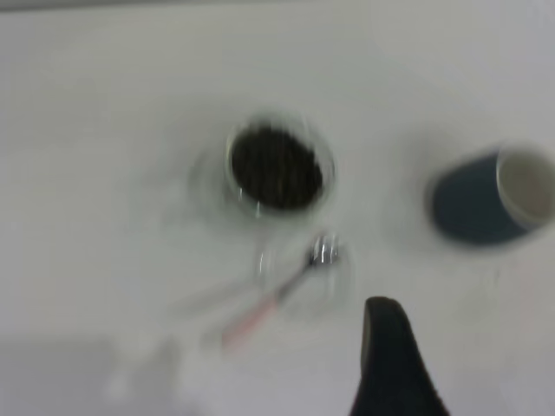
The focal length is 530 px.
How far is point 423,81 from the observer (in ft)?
1.888

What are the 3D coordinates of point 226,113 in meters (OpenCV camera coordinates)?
(-0.051, -0.091, 0.479)

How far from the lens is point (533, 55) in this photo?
653mm

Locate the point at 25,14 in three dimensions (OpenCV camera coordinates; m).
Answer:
(-0.210, -0.163, 0.437)

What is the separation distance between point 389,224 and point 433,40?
0.234 meters

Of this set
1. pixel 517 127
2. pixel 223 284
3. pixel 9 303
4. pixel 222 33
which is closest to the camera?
pixel 9 303

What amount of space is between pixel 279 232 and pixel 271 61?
6.71 inches

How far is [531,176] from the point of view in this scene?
1.531ft

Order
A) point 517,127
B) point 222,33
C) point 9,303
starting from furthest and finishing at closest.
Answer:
1. point 517,127
2. point 222,33
3. point 9,303

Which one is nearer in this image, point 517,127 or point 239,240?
point 239,240

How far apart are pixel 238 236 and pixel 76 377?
161 mm

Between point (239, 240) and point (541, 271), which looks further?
point (541, 271)

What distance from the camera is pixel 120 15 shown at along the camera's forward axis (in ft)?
1.533

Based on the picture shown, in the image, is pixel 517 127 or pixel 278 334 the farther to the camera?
pixel 517 127

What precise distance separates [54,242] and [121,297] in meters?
0.064

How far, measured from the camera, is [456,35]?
0.615m

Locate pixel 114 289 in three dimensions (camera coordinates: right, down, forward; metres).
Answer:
(-0.127, 0.057, 0.402)

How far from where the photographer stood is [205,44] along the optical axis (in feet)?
1.611

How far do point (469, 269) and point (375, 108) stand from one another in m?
0.185

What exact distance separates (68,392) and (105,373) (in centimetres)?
2.7

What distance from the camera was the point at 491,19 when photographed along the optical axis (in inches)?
25.37

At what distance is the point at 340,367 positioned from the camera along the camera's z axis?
17.79 inches

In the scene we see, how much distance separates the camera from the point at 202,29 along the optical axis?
494 millimetres
